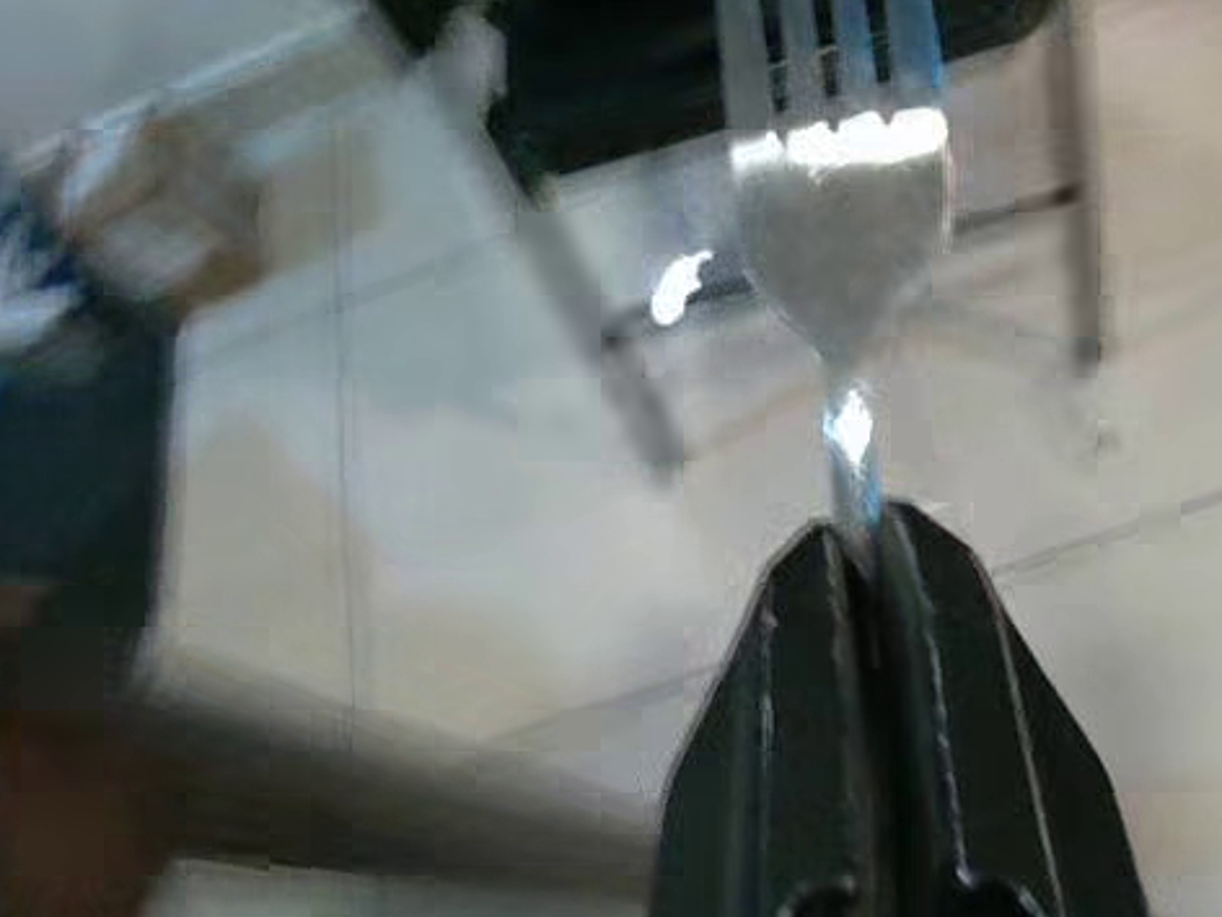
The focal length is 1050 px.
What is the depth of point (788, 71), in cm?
12.3
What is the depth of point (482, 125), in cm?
79.8
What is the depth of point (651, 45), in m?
0.767
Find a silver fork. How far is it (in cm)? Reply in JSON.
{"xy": [845, 174], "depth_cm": 11.7}
